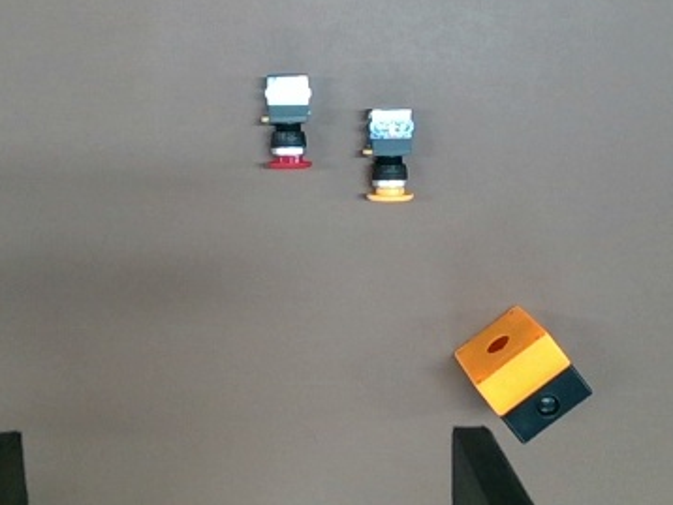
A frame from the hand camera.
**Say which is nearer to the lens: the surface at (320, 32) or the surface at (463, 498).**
The surface at (463, 498)

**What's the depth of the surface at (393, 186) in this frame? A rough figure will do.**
About 597 mm

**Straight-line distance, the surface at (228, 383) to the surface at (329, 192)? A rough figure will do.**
About 194 mm

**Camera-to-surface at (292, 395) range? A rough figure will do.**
About 665 mm

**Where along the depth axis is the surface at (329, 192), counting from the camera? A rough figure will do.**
About 623 mm

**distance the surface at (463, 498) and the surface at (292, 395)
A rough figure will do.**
About 509 mm

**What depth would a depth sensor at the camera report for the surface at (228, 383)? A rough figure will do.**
About 657 mm

